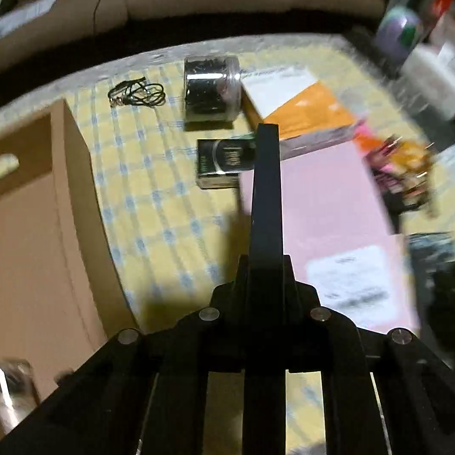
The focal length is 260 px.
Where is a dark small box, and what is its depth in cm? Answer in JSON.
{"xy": [221, 159], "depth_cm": 26.7}
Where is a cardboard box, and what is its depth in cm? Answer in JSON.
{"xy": [48, 283], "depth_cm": 18.5}
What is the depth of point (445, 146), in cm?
41.8
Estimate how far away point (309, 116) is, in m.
0.281
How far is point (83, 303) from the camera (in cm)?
11.8
